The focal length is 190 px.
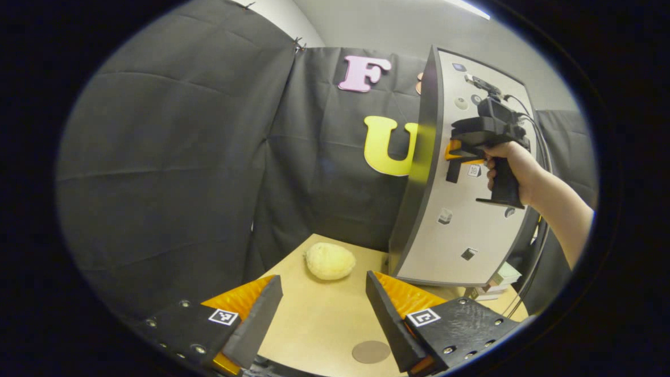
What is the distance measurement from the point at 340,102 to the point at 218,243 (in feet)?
3.400

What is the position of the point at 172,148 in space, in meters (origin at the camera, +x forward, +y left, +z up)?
(0.454, 0.600, 0.167)

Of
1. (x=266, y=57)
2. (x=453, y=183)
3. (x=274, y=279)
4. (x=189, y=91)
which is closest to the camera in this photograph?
(x=274, y=279)

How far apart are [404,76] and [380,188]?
797 mm

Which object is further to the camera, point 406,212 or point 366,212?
point 366,212

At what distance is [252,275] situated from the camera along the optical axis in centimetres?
93.5

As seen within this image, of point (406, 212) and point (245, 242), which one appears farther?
point (245, 242)

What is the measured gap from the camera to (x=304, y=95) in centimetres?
90.5

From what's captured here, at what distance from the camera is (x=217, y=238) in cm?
69.8

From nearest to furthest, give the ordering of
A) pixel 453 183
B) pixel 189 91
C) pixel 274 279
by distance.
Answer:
pixel 274 279 → pixel 453 183 → pixel 189 91

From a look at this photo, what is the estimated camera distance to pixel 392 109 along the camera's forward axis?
0.849 m

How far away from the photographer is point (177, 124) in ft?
1.473

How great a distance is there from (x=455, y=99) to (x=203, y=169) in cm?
91.4

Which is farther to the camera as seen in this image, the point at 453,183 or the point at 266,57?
the point at 266,57

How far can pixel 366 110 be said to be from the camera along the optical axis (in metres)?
0.869

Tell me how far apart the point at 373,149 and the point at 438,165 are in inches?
18.71

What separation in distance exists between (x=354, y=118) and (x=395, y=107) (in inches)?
9.52

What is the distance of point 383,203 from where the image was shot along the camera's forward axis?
0.837 metres

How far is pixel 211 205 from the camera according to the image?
0.662 meters

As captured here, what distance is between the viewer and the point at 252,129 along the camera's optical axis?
79.4 centimetres

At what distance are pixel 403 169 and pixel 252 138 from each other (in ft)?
2.454

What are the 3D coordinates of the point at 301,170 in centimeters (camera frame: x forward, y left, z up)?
(91.6, 17.3, 10.6)

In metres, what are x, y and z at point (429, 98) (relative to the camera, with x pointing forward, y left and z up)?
(0.468, -0.314, 0.332)
